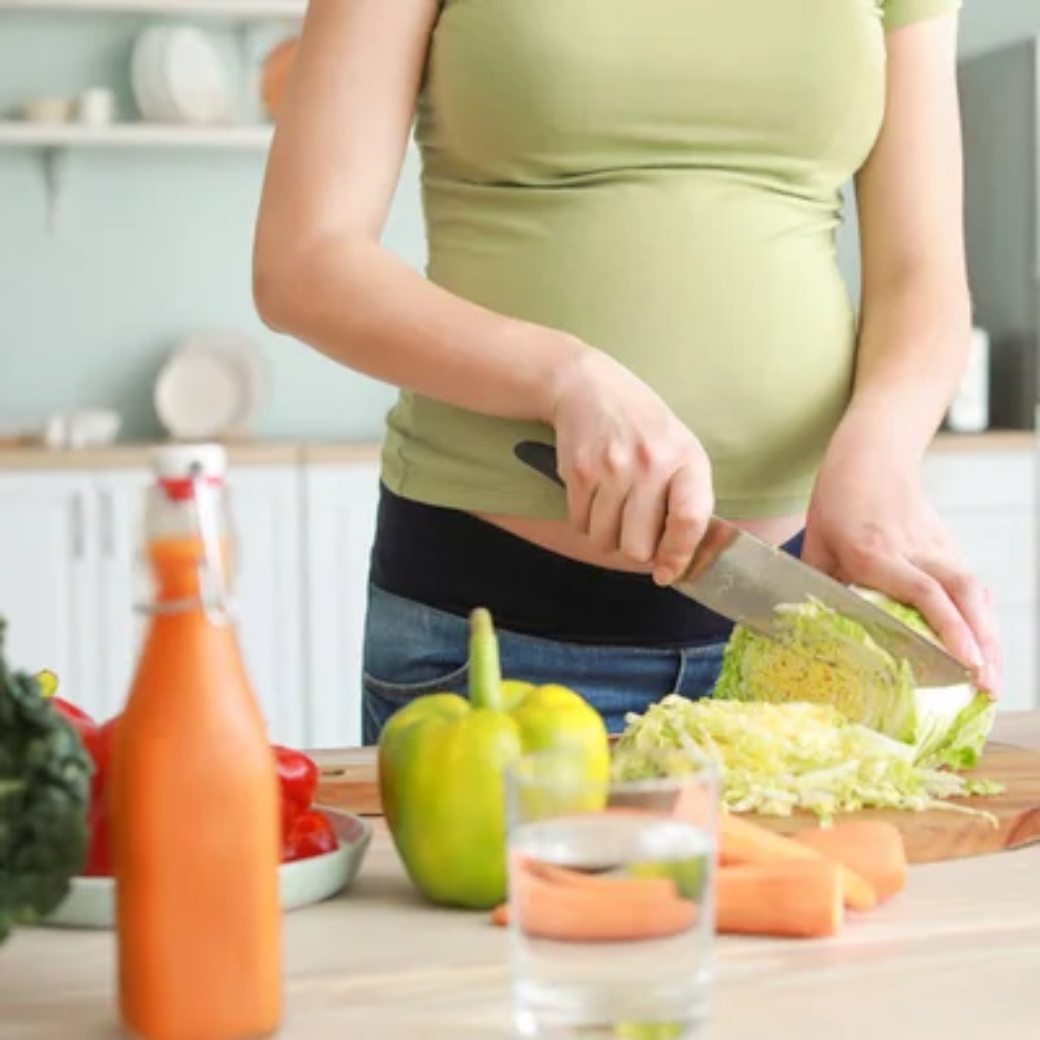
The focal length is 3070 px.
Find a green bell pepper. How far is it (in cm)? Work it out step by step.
Position in the image: (453, 781)
Edge pixels: (440, 903), (471, 612)
Span in the image = √((471 − 440)² + (903 − 612)²) = 293 px
True span ≈ 14.2 cm
Depth = focal length × true span / span in the image = 3070 × 14.2 / 293 = 148.8 cm
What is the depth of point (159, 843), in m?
1.283
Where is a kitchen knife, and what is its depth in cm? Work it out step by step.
Position in the image: (776, 586)
Edge pixels: (516, 456), (973, 679)
Span in the image = √((973 − 516)² + (679 − 456)²) = 509 px
True span ≈ 29.4 cm
Depth = focal length × true span / span in the image = 3070 × 29.4 / 509 = 177.3 cm
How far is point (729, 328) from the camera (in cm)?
194.7
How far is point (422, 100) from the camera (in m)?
1.944
